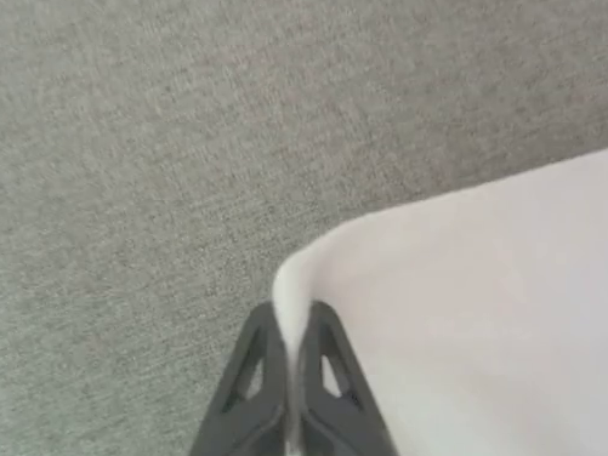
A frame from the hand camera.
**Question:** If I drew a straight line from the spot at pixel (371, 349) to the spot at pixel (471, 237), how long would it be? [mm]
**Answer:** 33

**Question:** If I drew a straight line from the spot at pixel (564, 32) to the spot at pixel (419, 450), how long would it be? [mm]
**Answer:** 110

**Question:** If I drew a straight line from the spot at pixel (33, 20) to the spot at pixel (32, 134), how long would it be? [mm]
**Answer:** 34

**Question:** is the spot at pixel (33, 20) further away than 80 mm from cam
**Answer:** yes

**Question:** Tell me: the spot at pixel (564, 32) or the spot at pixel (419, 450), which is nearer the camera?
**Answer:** spot at pixel (419, 450)

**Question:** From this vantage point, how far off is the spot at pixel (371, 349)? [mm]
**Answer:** 125

